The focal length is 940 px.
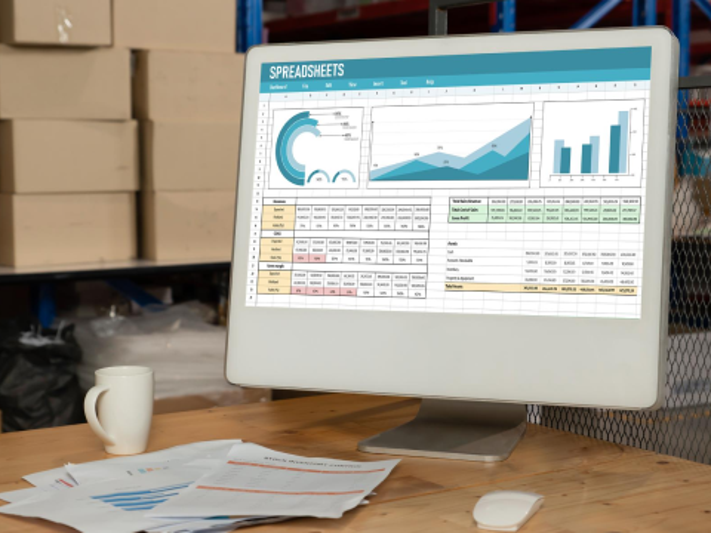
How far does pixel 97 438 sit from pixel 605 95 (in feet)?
2.23

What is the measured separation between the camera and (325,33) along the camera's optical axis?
176 inches

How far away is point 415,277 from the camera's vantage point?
101 cm

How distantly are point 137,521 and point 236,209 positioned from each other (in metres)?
0.42

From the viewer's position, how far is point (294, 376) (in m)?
1.04

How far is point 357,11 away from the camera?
13.1 ft

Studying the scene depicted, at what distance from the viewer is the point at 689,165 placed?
1.21 metres

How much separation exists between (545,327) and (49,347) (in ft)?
5.72

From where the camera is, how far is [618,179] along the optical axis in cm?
95

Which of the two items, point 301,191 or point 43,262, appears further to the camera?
point 43,262

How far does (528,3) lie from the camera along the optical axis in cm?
375

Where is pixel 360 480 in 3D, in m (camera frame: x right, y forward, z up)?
(0.00, 0.89, -0.20)

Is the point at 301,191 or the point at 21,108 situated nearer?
the point at 301,191

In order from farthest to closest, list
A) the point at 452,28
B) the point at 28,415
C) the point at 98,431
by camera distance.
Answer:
the point at 452,28, the point at 28,415, the point at 98,431

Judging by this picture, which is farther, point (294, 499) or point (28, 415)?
point (28, 415)

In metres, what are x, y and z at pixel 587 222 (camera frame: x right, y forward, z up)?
(0.24, 0.96, 0.04)

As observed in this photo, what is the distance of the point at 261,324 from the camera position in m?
1.05

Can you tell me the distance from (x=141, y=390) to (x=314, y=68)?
406 millimetres

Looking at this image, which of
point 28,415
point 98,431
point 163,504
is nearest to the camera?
point 163,504

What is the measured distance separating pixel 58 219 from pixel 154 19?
620mm

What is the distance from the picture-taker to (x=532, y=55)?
1.00 m

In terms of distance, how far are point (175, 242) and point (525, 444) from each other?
1825 millimetres

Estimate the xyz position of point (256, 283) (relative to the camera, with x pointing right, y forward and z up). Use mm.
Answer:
(-111, 1057, -19)
